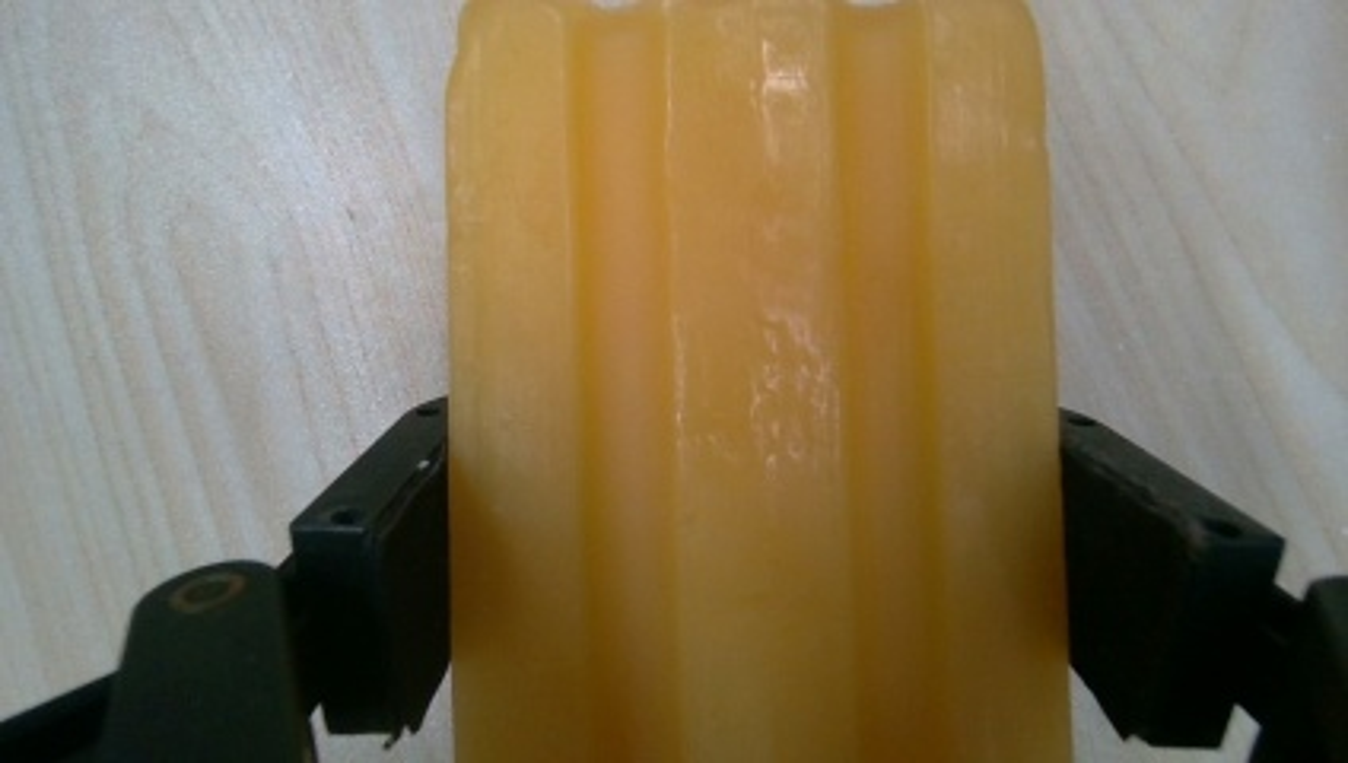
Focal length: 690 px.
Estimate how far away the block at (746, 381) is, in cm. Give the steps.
True size: about 6.6 cm
Edge pixels: (452, 386), (1053, 377)
Apparent size = sqrt((1053 - 452)^2 + (386 - 377)^2) = 601 px
Distance = focal length * true size / apparent size = 690 * 6.6 / 601 = 7.6 cm
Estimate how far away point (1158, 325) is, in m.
0.113
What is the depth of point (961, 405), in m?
0.075
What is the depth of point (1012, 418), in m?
0.075
